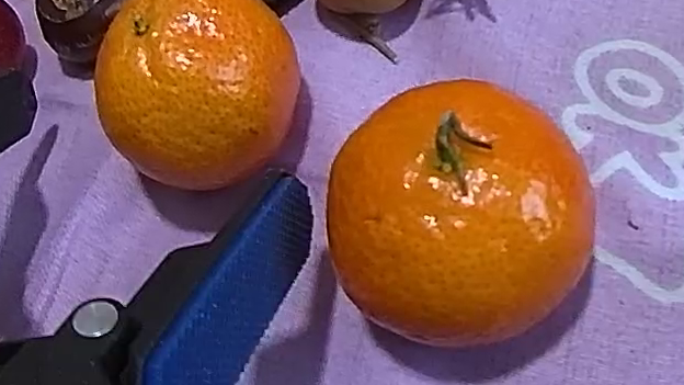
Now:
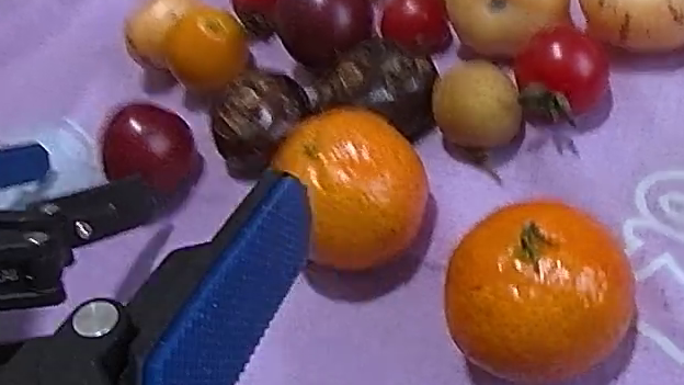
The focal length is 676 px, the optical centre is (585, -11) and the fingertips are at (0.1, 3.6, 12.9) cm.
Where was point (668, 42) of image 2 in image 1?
out of view
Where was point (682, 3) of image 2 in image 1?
out of view
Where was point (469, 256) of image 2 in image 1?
[359, 166]
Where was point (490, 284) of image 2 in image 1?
[394, 212]
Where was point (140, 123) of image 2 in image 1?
out of view
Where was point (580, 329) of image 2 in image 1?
[531, 271]
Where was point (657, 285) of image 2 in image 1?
[616, 195]
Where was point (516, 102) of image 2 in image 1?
out of view
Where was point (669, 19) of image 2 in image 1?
out of view
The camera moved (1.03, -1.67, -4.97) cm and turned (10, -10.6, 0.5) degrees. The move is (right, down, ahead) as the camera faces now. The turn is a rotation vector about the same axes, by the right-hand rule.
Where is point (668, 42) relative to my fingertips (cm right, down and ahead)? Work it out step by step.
In image 1: out of view, so can't triangulate
Depth by eye ≈ 22.1 cm
Right of the camera = (x - centre x) × depth / focal length = (668 - 585) × 22.1 / 676 = 2.7 cm
Down from the camera = (y - centre y) × depth / focal length = (42 - (-11)) × 22.1 / 676 = 1.7 cm
Offset = (right, down, depth) - fingertips = (2.7, 1.7, 22.1) - (0.1, 3.6, 12.9) = (2.6, -1.9, 9.2) cm
Would closing now pinch that exact spot? no
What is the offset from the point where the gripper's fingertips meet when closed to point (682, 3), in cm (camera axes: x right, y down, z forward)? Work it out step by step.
In image 1: out of view, so can't triangulate
Depth by eye ≈ 21.8 cm
Right of the camera = (x - centre x) × depth / focal length = (682 - 585) × 21.8 / 676 = 3.1 cm
Down from the camera = (y - centre y) × depth / focal length = (3 - (-11)) × 21.8 / 676 = 0.5 cm
Offset = (right, down, depth) - fingertips = (3.1, 0.5, 21.8) - (0.1, 3.6, 12.9) = (3.0, -3.1, 8.9) cm
Would closing now pinch that exact spot? no
